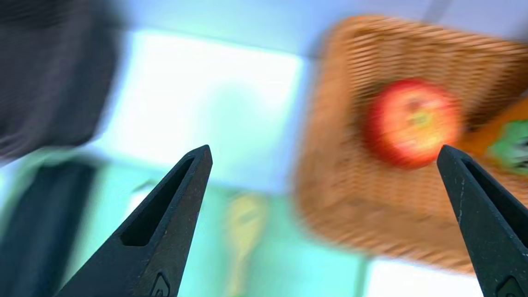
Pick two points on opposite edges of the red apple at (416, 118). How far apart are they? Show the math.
True size: about 8.0 cm
Endpoints: (381, 158), (443, 89)
Size in the image = sqrt((443 - 381)^2 + (158 - 89)^2) = 93 px
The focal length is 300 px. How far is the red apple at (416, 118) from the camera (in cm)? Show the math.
Distance = focal length * true size / size in the image = 300 * 8.0 / 93 = 25.8 cm
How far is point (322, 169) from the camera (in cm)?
24.4
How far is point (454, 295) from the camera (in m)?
0.29
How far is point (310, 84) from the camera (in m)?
0.36
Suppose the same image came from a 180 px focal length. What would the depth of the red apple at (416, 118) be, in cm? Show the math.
Distance = focal length * true size / size in the image = 180 * 8.0 / 93 = 15.5 cm
